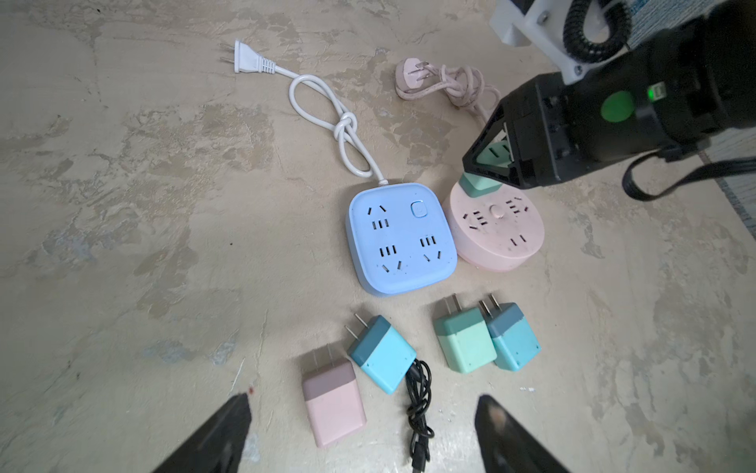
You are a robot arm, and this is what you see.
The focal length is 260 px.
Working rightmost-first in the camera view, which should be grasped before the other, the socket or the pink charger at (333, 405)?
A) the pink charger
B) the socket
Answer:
B) the socket
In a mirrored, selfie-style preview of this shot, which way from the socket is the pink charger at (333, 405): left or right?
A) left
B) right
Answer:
B) right
